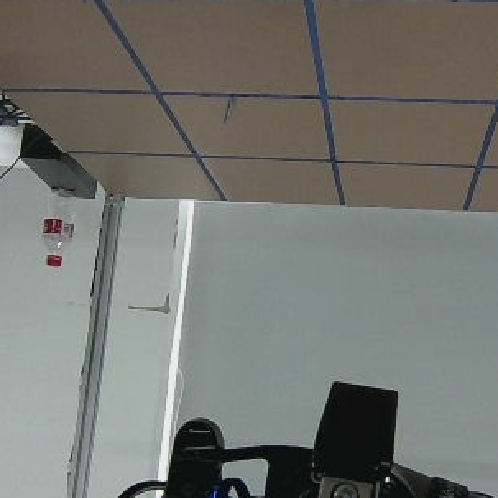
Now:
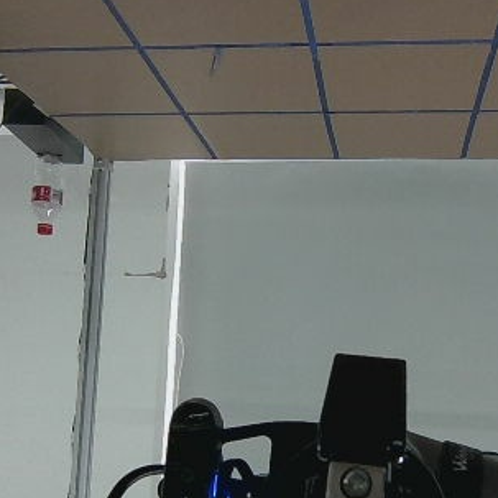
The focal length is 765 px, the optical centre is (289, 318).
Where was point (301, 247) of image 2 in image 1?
[304, 289]
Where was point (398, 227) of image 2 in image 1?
[401, 274]
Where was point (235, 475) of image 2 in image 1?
moved
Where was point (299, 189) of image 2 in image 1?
[305, 232]
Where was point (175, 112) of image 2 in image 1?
[187, 154]
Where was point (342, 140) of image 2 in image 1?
[349, 188]
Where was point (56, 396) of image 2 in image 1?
[54, 426]
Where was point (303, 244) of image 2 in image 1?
[306, 285]
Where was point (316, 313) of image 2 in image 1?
[316, 354]
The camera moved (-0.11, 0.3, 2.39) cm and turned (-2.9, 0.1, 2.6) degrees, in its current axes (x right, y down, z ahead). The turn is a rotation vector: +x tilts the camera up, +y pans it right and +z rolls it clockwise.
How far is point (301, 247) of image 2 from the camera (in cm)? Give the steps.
Match in image 1: (304, 289)
Lens distortion: small
With the camera's turn undone = (304, 289) rotated by (2.9, -0.1, -2.6) degrees = (300, 250)
Shift in y = 250 - 247 = 3 px, too small to triangulate
Depth ~ 264.9 cm
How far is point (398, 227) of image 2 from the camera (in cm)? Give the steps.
Match in image 1: (401, 274)
Lens distortion: small
With the camera's turn undone = (401, 274) rotated by (2.9, -0.1, -2.6) degrees = (397, 230)
Shift in y = 230 - 227 = 3 px, too small to triangulate
Depth ~ 261.7 cm
